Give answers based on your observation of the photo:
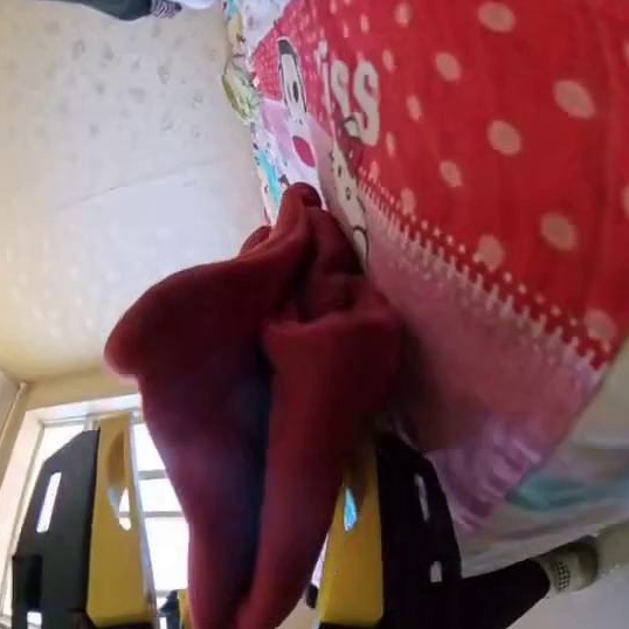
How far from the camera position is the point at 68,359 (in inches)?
86.89

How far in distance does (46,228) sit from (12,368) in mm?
1680

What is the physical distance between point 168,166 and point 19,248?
1.110 m

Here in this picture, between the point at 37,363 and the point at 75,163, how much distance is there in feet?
6.164

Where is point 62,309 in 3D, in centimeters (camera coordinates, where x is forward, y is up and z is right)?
(189.5, 15.7, -173.4)

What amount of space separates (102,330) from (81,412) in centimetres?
84.6

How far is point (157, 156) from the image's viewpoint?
1466mm

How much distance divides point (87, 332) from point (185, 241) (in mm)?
1115

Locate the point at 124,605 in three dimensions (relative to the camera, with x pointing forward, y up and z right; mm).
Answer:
(38, -55, -35)

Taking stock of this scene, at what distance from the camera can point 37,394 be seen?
2.212 metres

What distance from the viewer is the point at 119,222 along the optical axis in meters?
1.638

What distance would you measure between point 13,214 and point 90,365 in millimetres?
1422

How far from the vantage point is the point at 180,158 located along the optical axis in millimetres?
1504

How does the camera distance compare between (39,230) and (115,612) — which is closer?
(115,612)

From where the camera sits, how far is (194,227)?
175.8 cm

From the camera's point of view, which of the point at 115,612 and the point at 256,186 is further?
the point at 256,186

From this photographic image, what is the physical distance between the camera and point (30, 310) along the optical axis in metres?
1.834

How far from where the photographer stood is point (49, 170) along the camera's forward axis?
1333 millimetres

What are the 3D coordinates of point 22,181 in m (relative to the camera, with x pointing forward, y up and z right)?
(1.312, 0.882, -1.469)

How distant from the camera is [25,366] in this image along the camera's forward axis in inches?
85.40
